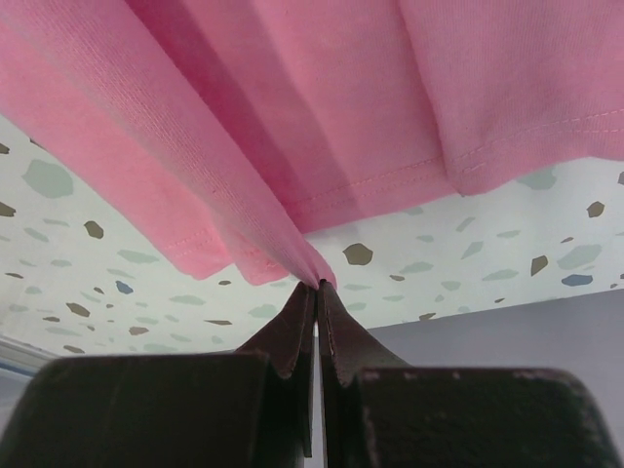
From where the camera stands, is the spot at pixel (316,145) or the spot at pixel (118,343) closer?
spot at pixel (316,145)

From where the camera stands, is the spot at pixel (520,255) or the spot at pixel (88,126) closer?
spot at pixel (88,126)

From where the camera stands, is the spot at pixel (508,160) or the spot at pixel (445,196) closer?
spot at pixel (508,160)

